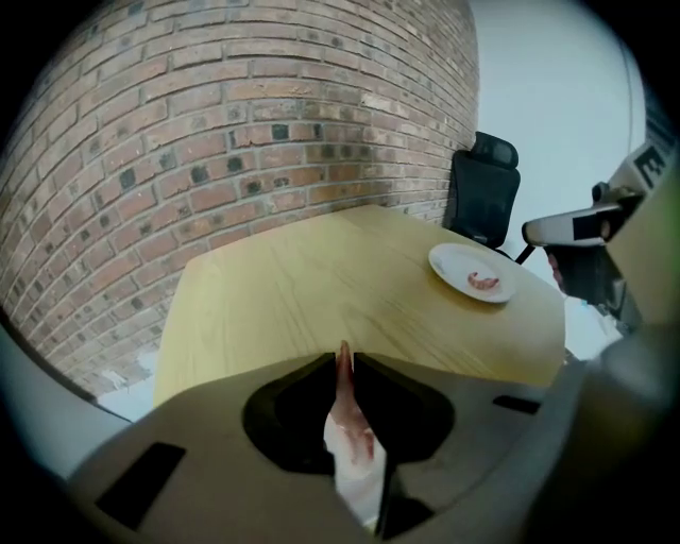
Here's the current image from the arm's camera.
### How far is the point at (324, 319) from where the picture was taken? Give it in centimeters.
around 18.0 cm

### I want to know how far the point at (422, 248) is from the camera. Give it in centimeters.
around 29.3 cm

### Is the point at (325, 329) less than 30 cm away from where the picture was taken?
yes

### Estimate depth: the point at (414, 334). Give it in centimeters.
around 15.6 cm

### Depth to the point at (357, 224), please. Give it in centimeters.
around 39.9 cm

### How far does the point at (338, 232) lie from the point of view of this shot? Give it in centimeters.
around 36.7 cm

